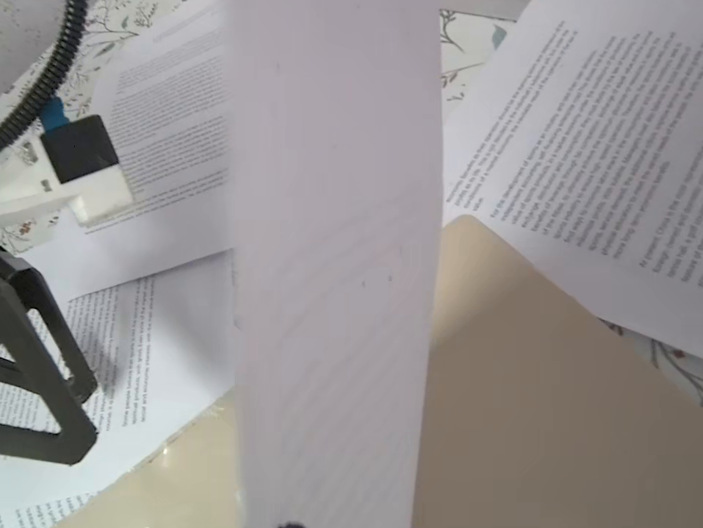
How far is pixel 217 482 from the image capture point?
0.823 feet

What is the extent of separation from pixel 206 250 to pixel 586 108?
0.817 ft

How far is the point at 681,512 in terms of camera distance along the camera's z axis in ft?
0.67

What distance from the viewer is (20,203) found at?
0.22 meters

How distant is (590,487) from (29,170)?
0.937 ft

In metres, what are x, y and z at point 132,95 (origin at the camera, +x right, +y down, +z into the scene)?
(-0.225, -0.161, 0.478)

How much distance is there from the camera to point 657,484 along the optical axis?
20.9 centimetres

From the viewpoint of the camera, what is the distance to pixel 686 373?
228 millimetres

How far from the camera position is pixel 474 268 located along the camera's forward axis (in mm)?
276

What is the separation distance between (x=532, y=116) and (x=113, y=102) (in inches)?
15.50

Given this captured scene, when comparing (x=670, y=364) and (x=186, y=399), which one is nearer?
(x=670, y=364)

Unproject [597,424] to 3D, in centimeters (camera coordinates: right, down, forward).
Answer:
(10.0, 6.3, 22.4)

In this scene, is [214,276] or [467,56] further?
[467,56]

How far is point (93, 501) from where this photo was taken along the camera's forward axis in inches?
10.36

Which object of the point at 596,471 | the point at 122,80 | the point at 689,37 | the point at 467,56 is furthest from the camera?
the point at 122,80

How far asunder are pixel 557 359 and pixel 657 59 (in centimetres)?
18.4

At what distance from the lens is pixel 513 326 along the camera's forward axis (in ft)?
0.84

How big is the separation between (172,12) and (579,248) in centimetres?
49.0

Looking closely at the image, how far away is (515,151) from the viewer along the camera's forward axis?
1.013 feet

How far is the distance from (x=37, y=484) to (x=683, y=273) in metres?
0.36

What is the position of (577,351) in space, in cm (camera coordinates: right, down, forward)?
(9.9, 3.7, 24.2)

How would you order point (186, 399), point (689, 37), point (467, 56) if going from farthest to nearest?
point (467, 56) → point (689, 37) → point (186, 399)

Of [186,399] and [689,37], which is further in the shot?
[689,37]
